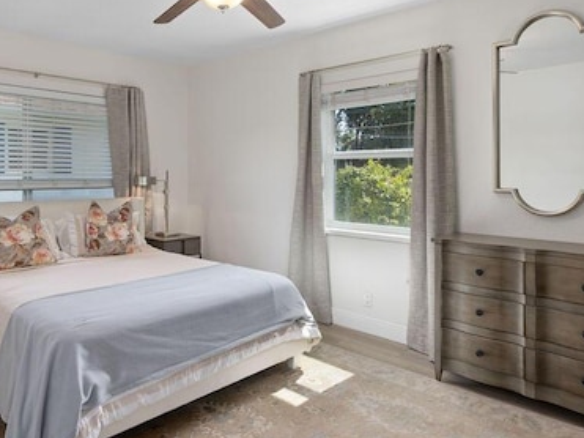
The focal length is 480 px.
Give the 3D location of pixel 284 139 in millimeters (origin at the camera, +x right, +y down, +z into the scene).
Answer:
(-90, -753, 4440)

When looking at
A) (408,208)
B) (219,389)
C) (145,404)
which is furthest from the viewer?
(408,208)

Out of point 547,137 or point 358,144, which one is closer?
point 547,137

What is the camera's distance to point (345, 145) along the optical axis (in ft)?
13.8

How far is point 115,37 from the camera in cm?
398

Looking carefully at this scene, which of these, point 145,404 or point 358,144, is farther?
point 358,144

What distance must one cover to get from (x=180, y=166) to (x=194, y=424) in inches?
129

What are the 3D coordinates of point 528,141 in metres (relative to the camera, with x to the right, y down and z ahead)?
(1.47, -0.51, 3.23)

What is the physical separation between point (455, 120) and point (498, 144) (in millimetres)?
336

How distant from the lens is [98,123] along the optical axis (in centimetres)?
443

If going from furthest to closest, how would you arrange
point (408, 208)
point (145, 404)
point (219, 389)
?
1. point (408, 208)
2. point (219, 389)
3. point (145, 404)

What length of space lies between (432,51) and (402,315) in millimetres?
2000

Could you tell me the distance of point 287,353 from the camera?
10.5 feet

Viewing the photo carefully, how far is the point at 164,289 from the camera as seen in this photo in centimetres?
282

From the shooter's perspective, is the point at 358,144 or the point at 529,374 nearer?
the point at 529,374

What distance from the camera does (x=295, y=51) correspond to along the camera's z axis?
14.1ft

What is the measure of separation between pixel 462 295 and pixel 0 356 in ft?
8.68

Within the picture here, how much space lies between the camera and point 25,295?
257cm

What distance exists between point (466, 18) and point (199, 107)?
9.43 feet

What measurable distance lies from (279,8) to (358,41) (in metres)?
0.79

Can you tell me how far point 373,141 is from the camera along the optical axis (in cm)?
405

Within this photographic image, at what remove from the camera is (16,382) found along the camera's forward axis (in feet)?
6.96

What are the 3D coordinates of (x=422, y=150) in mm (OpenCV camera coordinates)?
(926, -511, 3593)
